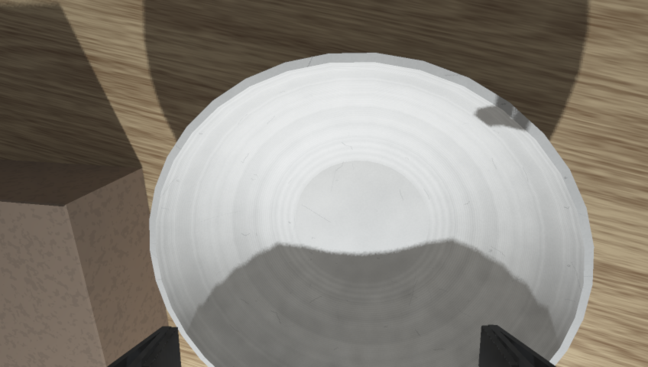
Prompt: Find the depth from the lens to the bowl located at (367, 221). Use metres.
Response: Approximately 0.206 m.

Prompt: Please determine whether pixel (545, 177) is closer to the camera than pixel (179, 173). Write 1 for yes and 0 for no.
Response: 1

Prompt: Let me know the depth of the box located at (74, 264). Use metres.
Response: Approximately 0.180 m.

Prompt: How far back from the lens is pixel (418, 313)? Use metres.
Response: Approximately 0.209 m.

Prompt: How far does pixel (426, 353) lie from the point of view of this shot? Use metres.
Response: Approximately 0.200 m.

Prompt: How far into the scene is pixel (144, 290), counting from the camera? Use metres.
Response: Approximately 0.232 m.

